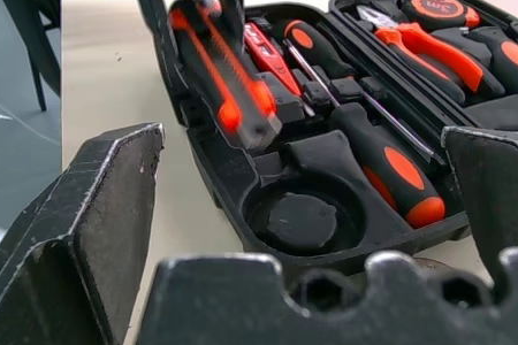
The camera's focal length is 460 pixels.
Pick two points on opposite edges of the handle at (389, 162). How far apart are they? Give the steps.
Actual size ~ 2.4 cm
Edges: (369, 181), (401, 152)
Size in the image = sqrt((401 - 369)**2 + (181 - 152)**2) = 43 px
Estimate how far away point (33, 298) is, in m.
0.06
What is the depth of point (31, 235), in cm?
5.8
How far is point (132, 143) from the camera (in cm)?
8.4
